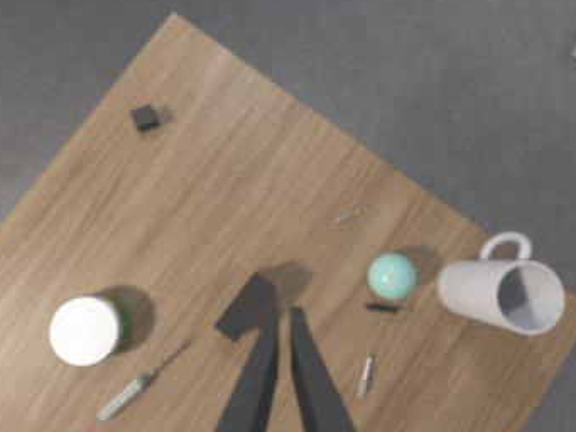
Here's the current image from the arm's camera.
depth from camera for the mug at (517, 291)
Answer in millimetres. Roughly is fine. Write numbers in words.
three hundred ninety-three millimetres
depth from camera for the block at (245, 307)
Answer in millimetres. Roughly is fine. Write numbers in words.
three hundred eighty-four millimetres
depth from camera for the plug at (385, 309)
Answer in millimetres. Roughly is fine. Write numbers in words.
four hundred twenty-eight millimetres
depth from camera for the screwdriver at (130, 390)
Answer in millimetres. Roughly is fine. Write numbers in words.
three hundred ninety-eight millimetres
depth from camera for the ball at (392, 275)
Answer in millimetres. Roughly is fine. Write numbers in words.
three hundred eighty-seven millimetres
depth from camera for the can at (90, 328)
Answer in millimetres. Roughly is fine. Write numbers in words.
three hundred eighty-five millimetres
